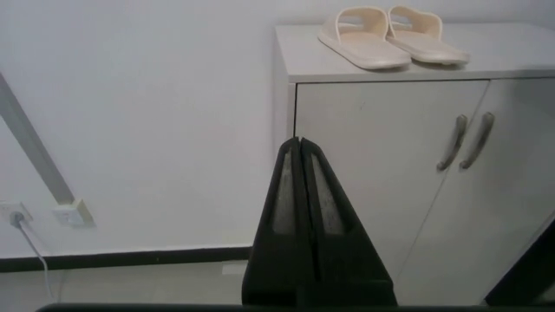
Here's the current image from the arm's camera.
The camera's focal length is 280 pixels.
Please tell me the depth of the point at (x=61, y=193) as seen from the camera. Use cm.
79.6

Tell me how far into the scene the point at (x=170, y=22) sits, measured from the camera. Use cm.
58.9

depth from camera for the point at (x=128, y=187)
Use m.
0.819

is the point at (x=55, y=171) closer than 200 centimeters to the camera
yes

